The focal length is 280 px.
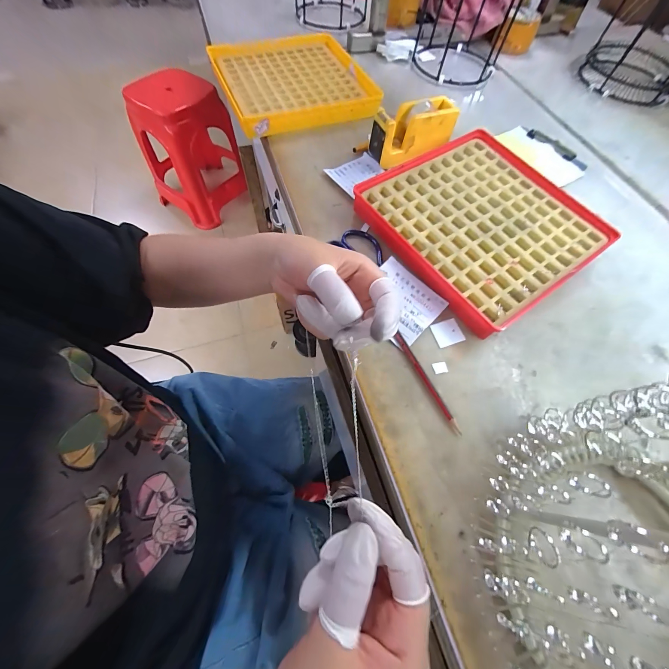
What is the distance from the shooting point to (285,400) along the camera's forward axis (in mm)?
485

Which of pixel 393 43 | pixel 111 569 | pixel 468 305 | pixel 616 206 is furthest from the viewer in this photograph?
pixel 393 43

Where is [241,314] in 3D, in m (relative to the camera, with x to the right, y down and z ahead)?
(-0.358, -0.077, 1.095)

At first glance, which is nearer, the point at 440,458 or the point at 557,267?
the point at 440,458

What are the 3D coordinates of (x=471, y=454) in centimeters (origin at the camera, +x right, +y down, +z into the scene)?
(13.6, 12.0, 28.1)

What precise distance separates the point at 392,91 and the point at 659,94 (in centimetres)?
53.8

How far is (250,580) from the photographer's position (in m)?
0.35

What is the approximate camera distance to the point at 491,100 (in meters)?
0.64

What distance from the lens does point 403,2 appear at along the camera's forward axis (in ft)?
1.90

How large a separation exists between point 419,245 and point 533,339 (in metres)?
0.18

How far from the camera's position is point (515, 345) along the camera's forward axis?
34.3cm

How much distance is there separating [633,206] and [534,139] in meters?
0.20

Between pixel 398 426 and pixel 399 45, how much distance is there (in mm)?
788

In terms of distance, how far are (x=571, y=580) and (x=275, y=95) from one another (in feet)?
2.51

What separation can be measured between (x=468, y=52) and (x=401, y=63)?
0.18 m

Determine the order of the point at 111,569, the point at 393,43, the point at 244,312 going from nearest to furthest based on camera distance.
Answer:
the point at 111,569
the point at 393,43
the point at 244,312

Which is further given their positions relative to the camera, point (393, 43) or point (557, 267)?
point (393, 43)

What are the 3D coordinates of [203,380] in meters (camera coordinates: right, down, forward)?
(-0.219, 0.077, 0.475)

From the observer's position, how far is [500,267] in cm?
36.5

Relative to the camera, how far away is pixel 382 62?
2.037ft

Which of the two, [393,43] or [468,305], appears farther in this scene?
[393,43]

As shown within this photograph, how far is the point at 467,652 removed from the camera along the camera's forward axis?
0.22 meters

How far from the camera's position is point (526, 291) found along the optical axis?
1.152 ft
